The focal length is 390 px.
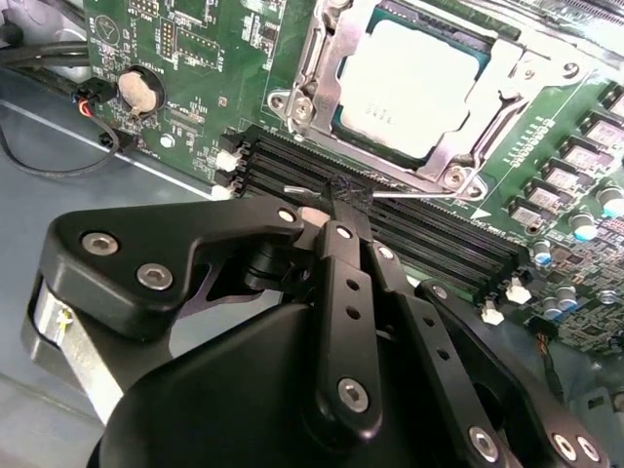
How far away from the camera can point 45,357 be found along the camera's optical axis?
77mm

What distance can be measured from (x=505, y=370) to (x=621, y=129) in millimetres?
95

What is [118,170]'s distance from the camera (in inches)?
8.03

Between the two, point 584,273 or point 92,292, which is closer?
point 92,292

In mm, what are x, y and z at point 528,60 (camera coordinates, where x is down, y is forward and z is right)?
(-57, 126, 72)

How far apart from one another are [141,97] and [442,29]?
5.33 inches

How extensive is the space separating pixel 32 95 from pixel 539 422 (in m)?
0.28

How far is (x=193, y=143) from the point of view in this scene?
199 mm

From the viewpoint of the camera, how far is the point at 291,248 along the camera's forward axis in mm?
113

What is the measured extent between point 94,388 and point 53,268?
0.073ft

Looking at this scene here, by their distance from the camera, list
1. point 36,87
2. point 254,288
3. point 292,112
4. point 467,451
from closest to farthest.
point 467,451
point 254,288
point 292,112
point 36,87

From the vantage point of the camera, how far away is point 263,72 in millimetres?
163

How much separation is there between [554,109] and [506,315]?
115mm

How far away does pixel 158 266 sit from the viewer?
74 millimetres

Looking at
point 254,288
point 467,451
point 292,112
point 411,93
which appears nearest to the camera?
point 467,451

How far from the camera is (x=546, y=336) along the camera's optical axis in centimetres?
19.9

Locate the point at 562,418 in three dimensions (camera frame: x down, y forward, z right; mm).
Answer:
(42, 85, 56)

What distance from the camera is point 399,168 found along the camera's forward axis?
0.538 feet

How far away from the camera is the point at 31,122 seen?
0.686ft

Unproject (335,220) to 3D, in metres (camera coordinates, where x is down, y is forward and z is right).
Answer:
(-0.004, 0.126, 0.008)

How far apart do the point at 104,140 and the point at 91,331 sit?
0.17 meters

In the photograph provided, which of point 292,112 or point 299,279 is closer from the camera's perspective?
point 299,279

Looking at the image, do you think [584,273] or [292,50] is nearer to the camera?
[292,50]
